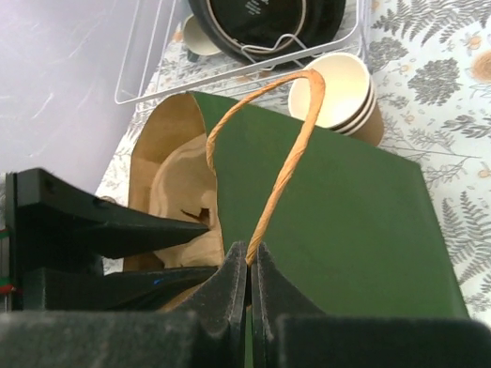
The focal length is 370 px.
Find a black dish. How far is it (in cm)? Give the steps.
Pixel: (241, 10)
Edges: (197, 18), (342, 18)
Span in the image = 342 - 197 = 145 px
Physical span ≈ 20.0 cm
Distance from the camera = focal length × physical span / span in the image = 370 × 20.0 / 145 = 51.0 cm
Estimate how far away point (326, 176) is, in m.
0.246
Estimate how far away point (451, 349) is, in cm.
3.2
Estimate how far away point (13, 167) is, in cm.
67.0
